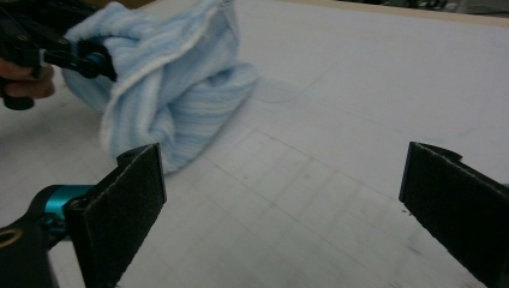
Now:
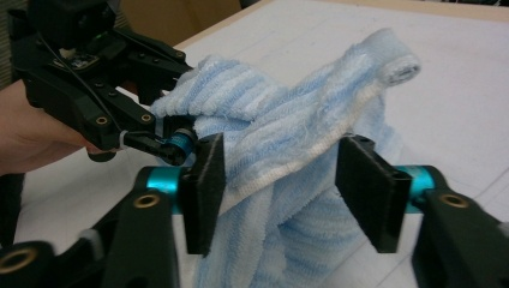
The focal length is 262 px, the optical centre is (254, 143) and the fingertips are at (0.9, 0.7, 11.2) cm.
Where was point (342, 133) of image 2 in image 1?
[200, 36]
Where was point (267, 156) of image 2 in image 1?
[157, 51]
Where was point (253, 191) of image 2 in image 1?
[150, 71]
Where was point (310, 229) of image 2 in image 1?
[189, 111]
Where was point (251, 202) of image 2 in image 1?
[149, 79]
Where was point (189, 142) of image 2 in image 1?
[101, 60]
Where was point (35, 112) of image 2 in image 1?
out of view
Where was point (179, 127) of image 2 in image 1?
[92, 52]
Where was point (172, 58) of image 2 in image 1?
[87, 8]
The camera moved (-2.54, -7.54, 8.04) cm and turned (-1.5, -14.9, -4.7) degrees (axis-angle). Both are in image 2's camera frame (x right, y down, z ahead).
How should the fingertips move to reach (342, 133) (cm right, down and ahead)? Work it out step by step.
In image 1: (200, 36)
Lens distortion: small
Without the rotation = (200, 36) rotated by (1.5, 14.9, 4.7) degrees = (278, 28)
Parallax in y = 28 - 133 = -105 px
Pixels from centre = 28 - 143 = -115 px
Depth = (focal length * move down - pixels from centre * move ahead) / parallax = (262 * (-7.54) - (-115) * 8.04) / (-105) = (-1975.48 - (-924.6)) / (-105) = -1050.88 / (-105) = 10.0 cm
Right of the camera = (x - centre x) * depth / focal length = (342 - 254) * 10.0 / 262 = 3.4 cm
Down from the camera = (y - centre y) * depth / focal length = (133 - 143) * 10.0 / 262 = -0.4 cm
From the fingertips = (right, down, depth) - fingertips = (3.4, -0.4, 10.0) - (0.9, 0.7, 11.2) = (2.5, -1.1, -1.2) cm
Between the fingers? maybe
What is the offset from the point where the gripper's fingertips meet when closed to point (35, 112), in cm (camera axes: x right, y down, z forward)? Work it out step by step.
In image 1: out of view, so can't triangulate
Estimated depth ~ 16.9 cm
Right of the camera ~ -14.3 cm
Down from the camera ~ -2.1 cm
From the fingertips = (right, down, depth) - fingertips = (-14.3, -2.1, 16.9) - (0.9, 0.7, 11.2) = (-15.2, -2.8, 5.7) cm
Between the fingers? no
